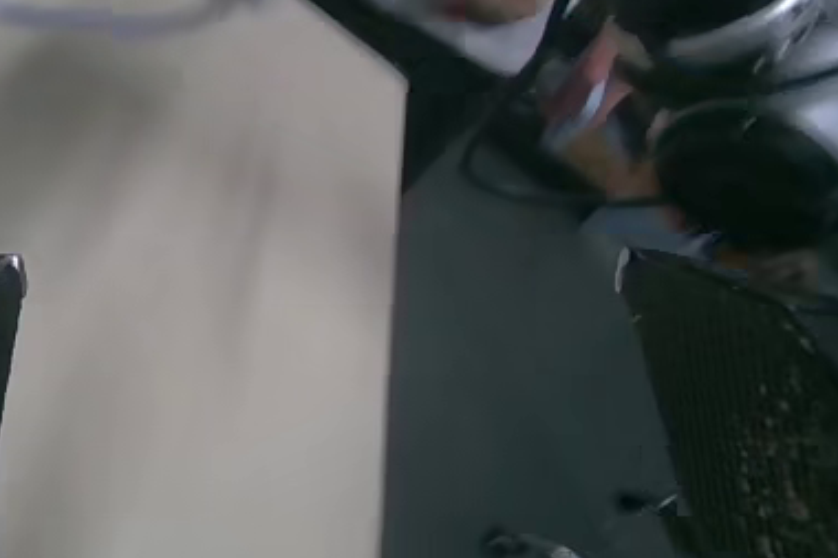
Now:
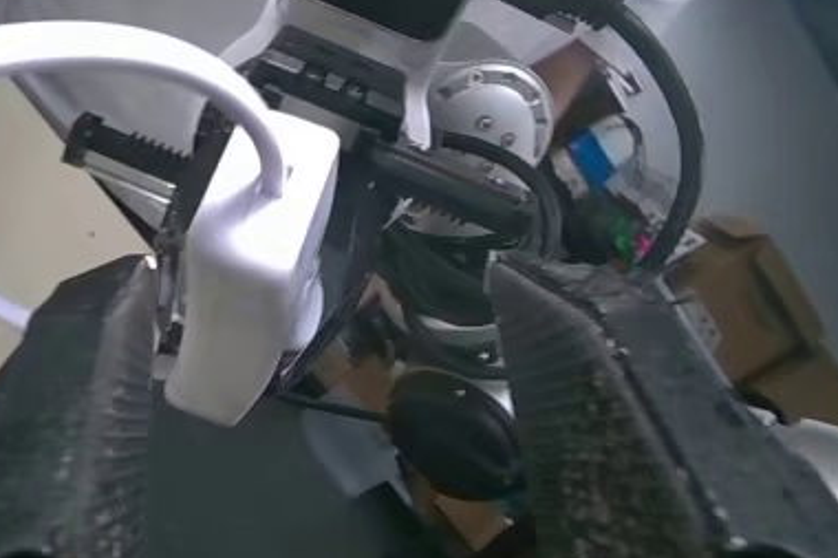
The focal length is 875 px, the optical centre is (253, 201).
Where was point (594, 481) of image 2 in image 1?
on the gripper
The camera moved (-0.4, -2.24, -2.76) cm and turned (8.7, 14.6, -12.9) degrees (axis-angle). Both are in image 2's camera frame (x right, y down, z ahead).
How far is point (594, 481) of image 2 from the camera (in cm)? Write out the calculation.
Match in image 1: it moves with the camera, so can't triangulate
Depth: about 7.2 cm
